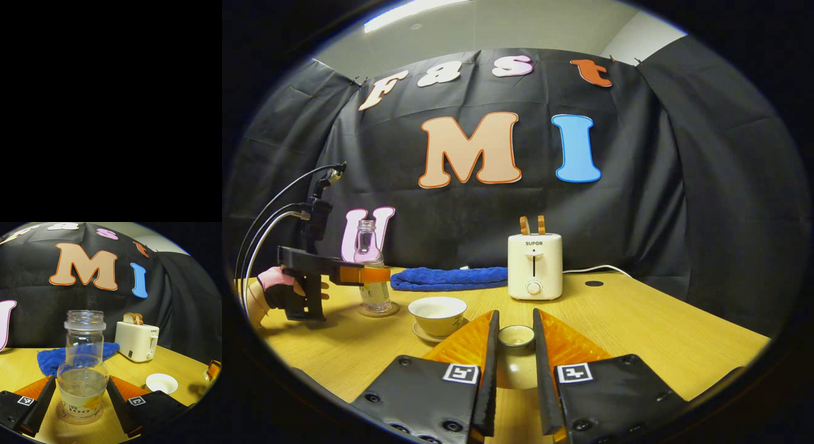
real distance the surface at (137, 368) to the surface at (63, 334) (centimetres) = 36.6
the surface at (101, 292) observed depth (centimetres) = 47.0
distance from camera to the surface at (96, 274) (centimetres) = 42.5
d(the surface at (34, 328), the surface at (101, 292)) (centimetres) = 38.4
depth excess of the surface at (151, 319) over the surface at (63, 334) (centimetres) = 26.9
